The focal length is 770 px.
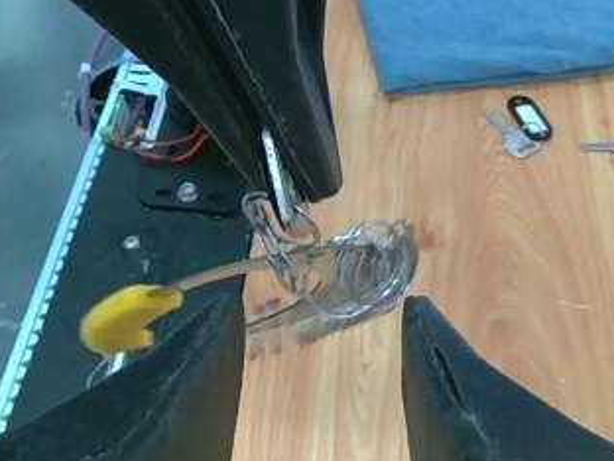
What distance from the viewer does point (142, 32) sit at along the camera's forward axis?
0.12 meters

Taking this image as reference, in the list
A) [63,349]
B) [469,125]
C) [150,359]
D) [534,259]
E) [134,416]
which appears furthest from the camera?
[469,125]

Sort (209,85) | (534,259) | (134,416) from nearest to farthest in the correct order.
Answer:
(134,416), (209,85), (534,259)

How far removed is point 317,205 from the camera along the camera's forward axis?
532mm

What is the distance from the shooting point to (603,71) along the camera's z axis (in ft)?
1.96

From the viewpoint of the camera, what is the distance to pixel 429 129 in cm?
57.0

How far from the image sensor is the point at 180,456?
0.306ft

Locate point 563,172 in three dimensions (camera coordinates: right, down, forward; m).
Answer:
(0.186, -0.042, 0.544)

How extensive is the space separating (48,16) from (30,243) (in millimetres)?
233

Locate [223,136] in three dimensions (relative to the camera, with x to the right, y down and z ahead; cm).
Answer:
(-1.5, -1.7, 14.1)

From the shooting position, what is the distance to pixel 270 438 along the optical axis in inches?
17.23

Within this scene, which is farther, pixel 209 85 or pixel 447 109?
pixel 447 109

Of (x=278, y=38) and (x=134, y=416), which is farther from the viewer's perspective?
(x=278, y=38)

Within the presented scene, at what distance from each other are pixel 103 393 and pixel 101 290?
16.14 inches

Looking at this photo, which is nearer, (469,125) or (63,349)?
(63,349)

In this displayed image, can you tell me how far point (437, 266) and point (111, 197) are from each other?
0.746 feet

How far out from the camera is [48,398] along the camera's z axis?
452 mm

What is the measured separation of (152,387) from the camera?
9.8 centimetres

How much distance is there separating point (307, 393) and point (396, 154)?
194 mm

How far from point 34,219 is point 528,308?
333 millimetres

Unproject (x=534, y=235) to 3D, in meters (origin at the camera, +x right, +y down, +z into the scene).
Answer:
(0.155, 0.003, 0.513)

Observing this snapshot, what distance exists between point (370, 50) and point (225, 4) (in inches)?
20.18

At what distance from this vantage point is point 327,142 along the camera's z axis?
0.15 metres
